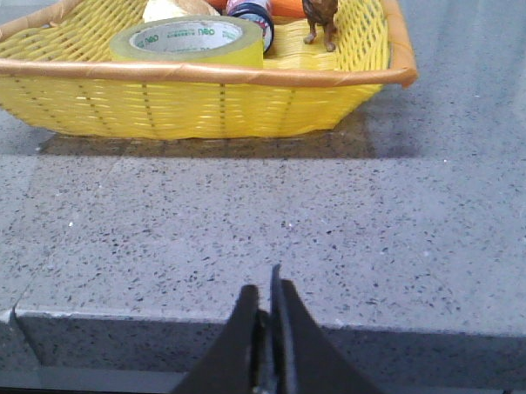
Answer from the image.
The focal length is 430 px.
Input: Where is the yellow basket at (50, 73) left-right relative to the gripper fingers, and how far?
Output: Left 12.8 centimetres.
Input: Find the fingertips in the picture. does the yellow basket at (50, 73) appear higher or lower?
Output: Higher.
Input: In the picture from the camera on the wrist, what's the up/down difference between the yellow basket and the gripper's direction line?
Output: Up 5.1 centimetres.
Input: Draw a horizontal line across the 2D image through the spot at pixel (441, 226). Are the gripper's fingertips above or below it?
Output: Below.
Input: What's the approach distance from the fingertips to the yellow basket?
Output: Roughly 16.6 centimetres.
